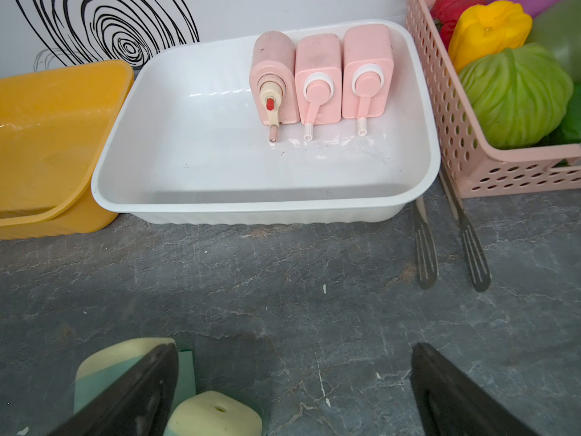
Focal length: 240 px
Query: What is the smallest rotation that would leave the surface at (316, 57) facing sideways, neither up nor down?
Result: Roughly 90°
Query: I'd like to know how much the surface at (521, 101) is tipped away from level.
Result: Roughly 34°
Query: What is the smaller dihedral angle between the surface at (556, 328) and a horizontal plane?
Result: Roughly 0°
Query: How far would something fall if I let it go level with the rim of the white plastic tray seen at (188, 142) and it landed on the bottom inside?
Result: Roughly 7.1 centimetres
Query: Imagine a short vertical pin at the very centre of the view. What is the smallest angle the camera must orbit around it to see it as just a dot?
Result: Roughly 27°
